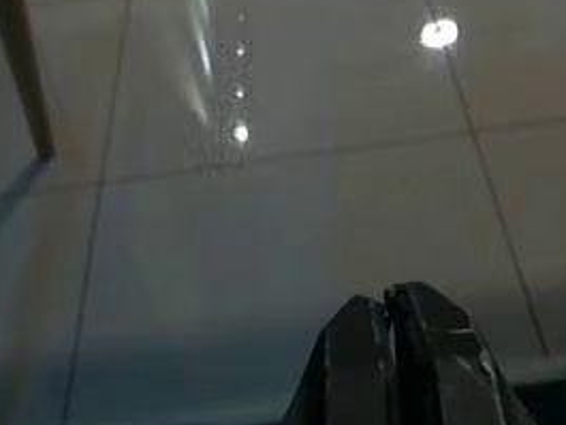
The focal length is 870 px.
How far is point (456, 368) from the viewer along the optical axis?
8.5 centimetres

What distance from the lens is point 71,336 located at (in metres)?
1.101

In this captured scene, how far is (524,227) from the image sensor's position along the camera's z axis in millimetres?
1117

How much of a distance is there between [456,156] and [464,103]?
0.117 metres

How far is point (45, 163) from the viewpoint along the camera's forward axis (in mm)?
1339

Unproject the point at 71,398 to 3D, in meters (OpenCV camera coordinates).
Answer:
(-0.244, 0.216, 1.035)

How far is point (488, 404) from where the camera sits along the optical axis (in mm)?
81

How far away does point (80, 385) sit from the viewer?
1045 mm

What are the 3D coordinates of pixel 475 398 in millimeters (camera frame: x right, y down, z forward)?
(18, 17, 81)

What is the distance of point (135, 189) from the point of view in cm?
127.0

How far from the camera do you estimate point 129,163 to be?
131.2cm

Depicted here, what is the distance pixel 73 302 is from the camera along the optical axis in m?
1.140

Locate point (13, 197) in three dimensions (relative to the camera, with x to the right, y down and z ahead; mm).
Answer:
(-388, -22, 1294)
